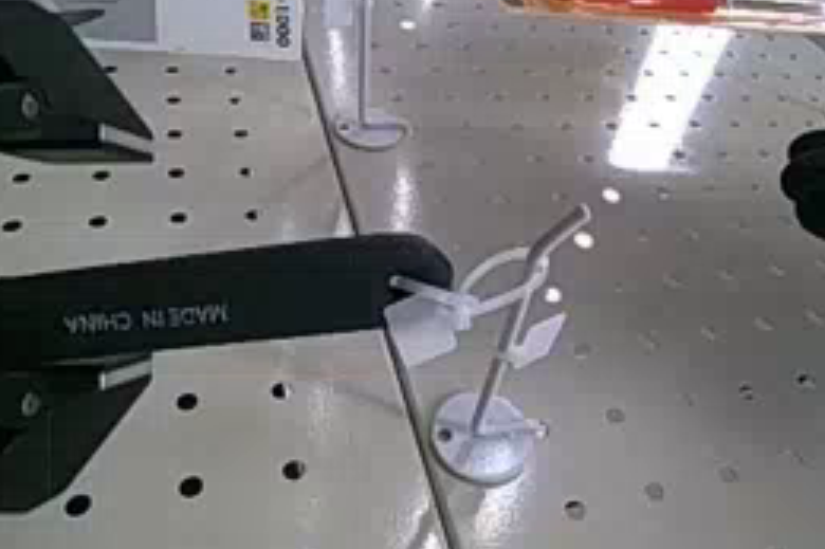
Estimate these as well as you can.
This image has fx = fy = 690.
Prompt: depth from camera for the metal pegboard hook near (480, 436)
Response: 21.8cm

